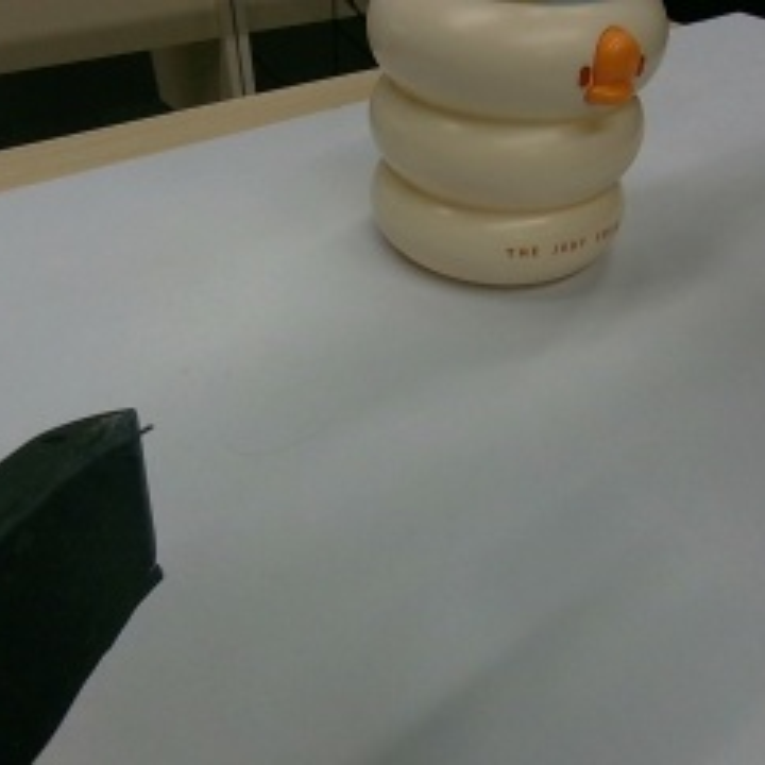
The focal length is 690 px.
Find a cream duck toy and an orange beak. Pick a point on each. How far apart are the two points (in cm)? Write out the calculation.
Cream duck toy: at (502, 103), depth ~ 22.1 cm
Orange beak: at (619, 62), depth ~ 21.0 cm
Gap in the image plane ~ 3.6 cm
Depth gap = 22.1 - 21.0 = 1.1 cm
Total distance = sqrt(gap in the image plane**2 + depth gap**2) = sqrt(3.6**2 + 1.1**2) = 3.8 cm
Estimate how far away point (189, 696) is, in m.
0.158
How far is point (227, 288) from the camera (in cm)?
27.1
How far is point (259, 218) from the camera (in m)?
0.308
